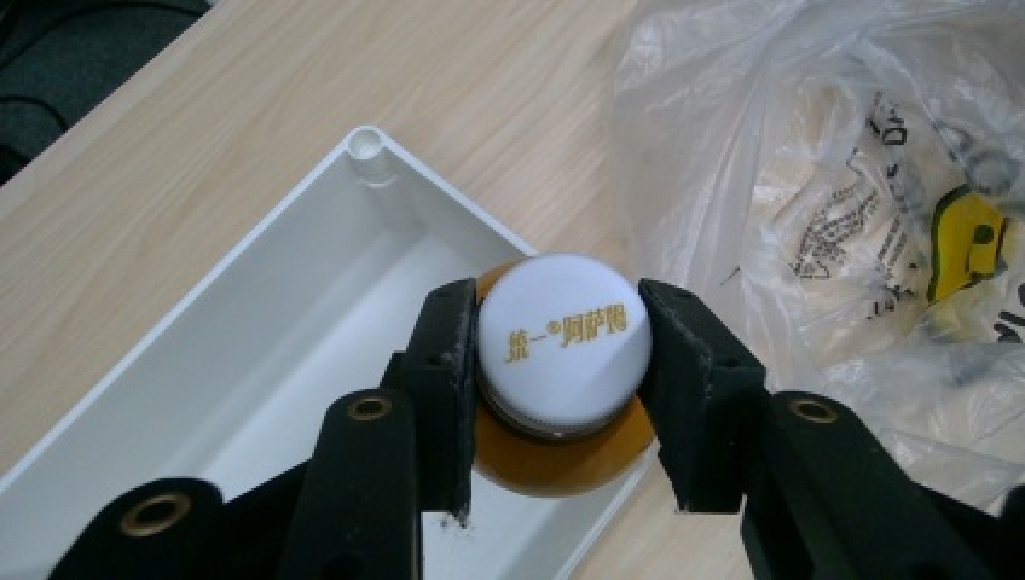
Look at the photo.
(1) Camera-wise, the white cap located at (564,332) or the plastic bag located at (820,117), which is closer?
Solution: the white cap
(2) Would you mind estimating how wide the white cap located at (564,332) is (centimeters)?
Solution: 3.0cm
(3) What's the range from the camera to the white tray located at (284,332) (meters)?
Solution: 0.303m
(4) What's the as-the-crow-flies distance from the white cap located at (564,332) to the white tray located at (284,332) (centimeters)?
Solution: 25.5cm
